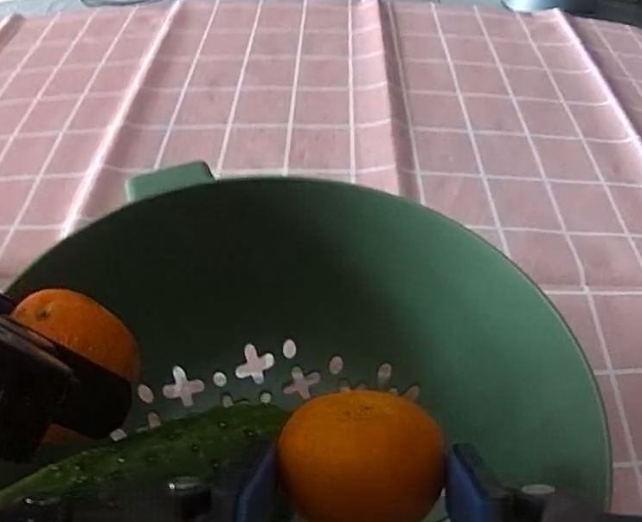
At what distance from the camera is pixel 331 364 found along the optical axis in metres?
0.269

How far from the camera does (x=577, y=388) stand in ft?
0.582

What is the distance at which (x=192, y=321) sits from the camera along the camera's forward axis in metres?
0.257

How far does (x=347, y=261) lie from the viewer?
0.809ft

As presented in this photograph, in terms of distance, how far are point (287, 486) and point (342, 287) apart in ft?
0.422

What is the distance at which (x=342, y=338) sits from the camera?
0.265 metres

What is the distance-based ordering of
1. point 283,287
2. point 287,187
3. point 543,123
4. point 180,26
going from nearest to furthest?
point 287,187 < point 283,287 < point 543,123 < point 180,26

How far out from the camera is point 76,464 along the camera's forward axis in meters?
0.154

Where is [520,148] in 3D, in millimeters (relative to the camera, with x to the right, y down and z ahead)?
(124, -72, 391)

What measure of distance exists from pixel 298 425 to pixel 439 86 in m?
0.356

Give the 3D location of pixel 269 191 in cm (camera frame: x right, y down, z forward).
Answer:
(-1.9, -2.5, 23.6)

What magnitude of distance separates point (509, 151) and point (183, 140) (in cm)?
20.2

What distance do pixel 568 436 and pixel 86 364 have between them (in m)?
0.138

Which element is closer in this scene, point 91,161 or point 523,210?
point 523,210

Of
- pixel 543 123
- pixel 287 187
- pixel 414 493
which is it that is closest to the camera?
pixel 414 493

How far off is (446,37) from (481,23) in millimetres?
48

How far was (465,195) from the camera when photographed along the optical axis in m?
0.355

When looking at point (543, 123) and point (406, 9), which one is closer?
point (543, 123)

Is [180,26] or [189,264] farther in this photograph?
[180,26]

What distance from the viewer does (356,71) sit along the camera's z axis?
0.451m

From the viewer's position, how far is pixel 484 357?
22.1cm

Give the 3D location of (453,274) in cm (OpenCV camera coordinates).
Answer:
(4.6, 0.5, 22.4)

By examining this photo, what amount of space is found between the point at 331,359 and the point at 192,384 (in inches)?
2.34
